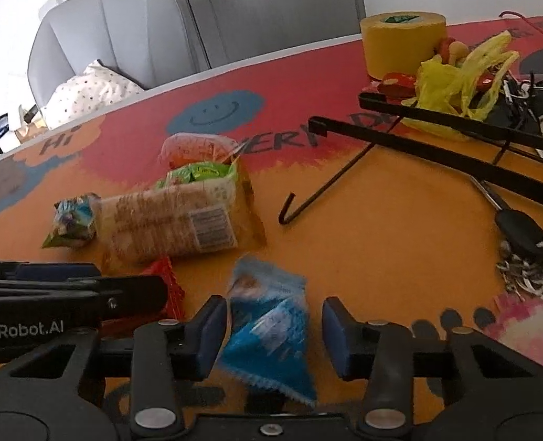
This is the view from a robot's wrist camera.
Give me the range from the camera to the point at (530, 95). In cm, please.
Approximately 23 centimetres.

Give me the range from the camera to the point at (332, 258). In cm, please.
Approximately 20 centimetres.

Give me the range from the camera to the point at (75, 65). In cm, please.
Approximately 92 centimetres.

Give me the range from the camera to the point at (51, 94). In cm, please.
Approximately 89 centimetres.

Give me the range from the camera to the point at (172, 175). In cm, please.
Approximately 25 centimetres.

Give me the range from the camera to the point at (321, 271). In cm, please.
Approximately 19 centimetres.

